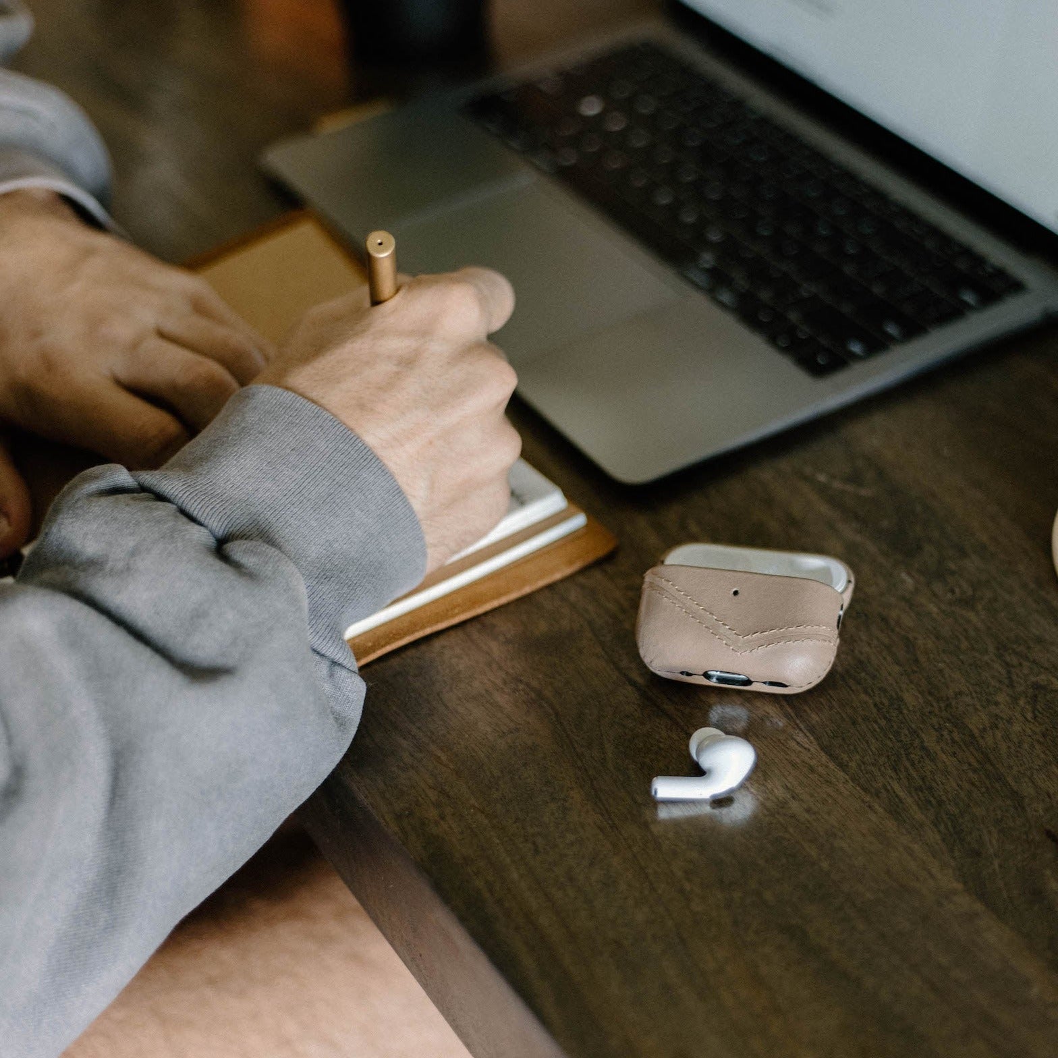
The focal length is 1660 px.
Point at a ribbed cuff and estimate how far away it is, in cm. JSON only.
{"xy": [301, 502], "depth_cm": 51.2}
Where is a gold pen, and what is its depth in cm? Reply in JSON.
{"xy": [381, 266], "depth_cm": 54.0}
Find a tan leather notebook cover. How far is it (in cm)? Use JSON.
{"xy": [274, 307], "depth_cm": 66.8}
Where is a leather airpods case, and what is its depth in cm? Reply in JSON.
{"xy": [744, 616], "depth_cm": 50.8}
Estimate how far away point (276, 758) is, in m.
0.488
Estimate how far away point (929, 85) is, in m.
0.682
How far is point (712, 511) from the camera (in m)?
0.584
